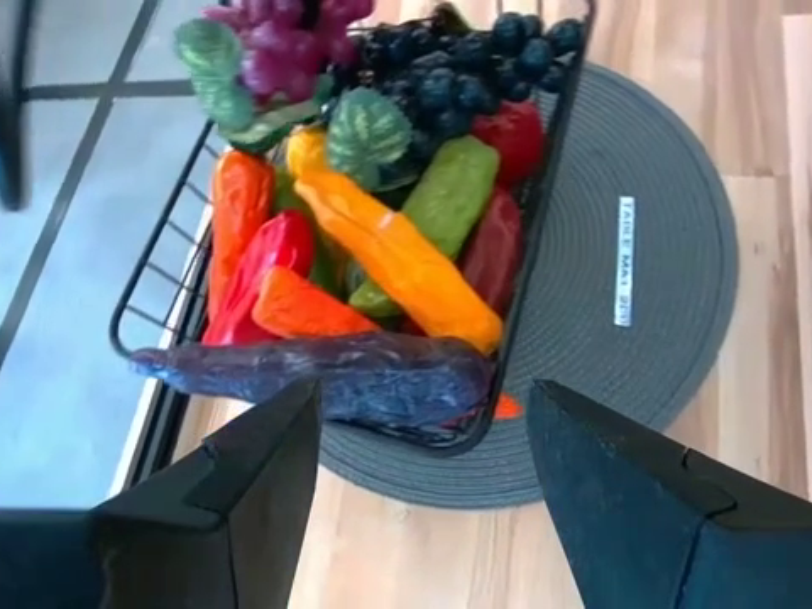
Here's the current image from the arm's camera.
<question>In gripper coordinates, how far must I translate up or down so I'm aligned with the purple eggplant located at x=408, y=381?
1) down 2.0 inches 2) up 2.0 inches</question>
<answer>1</answer>
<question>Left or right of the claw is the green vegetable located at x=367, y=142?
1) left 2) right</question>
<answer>1</answer>
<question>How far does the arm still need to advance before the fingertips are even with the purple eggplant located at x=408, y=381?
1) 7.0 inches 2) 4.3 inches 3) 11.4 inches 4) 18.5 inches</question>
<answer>2</answer>
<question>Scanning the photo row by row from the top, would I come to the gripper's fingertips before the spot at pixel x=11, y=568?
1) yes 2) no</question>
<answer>1</answer>
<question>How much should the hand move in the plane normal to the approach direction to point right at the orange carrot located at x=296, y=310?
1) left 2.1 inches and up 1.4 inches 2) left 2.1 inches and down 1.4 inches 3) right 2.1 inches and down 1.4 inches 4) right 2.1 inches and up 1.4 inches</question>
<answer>2</answer>
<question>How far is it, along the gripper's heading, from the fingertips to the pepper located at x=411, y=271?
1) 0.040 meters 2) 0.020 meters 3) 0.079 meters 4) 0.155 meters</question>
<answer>4</answer>
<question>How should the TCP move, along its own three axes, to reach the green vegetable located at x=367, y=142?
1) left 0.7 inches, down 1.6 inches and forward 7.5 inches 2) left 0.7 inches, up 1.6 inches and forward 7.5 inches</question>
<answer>2</answer>
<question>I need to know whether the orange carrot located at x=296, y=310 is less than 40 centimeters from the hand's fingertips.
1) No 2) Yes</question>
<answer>2</answer>
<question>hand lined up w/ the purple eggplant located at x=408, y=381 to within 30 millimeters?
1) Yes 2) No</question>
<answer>2</answer>
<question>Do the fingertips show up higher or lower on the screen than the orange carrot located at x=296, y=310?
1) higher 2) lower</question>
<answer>2</answer>
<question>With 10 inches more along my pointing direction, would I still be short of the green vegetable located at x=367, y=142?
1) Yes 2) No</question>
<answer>2</answer>
